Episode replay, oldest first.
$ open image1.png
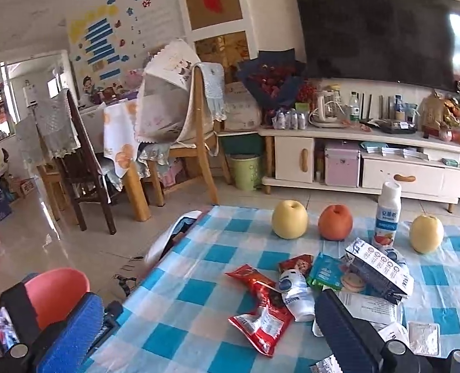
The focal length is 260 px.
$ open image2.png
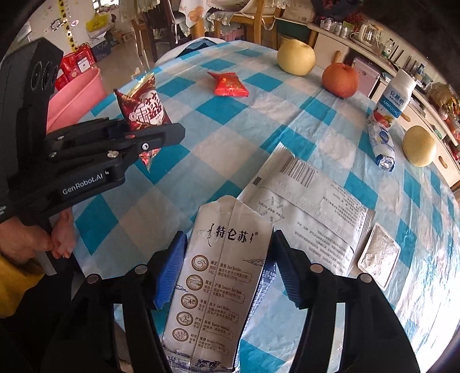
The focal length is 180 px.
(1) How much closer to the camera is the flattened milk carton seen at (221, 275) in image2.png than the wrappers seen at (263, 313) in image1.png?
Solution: 0.24 m
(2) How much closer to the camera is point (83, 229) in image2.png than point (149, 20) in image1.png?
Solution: 1.71 m
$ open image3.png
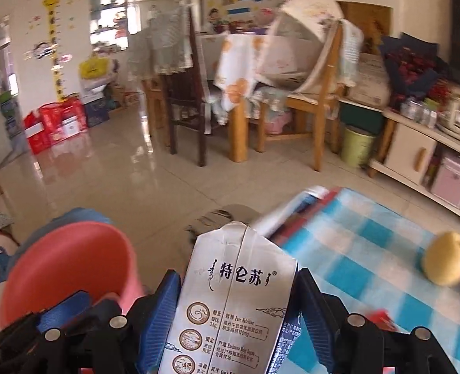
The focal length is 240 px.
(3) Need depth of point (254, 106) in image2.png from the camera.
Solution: 0.24 m
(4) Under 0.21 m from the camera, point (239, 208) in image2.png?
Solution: Yep
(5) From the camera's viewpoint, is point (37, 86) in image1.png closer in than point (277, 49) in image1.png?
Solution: Nope
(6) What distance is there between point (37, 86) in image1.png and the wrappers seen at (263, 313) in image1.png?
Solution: 5.36 m
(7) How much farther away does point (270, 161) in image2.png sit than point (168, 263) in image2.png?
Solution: 0.10 m
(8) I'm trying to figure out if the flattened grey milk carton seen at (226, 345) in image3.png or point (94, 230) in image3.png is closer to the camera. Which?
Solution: The flattened grey milk carton seen at (226, 345) in image3.png
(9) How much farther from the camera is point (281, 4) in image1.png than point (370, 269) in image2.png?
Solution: 1.33 m
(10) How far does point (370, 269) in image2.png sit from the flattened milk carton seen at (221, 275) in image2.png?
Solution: 0.16 m
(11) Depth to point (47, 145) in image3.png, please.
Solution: 2.19 m
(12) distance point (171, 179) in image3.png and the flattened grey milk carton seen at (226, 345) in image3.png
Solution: 1.35 m
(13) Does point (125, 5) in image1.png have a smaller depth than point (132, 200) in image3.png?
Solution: Nope
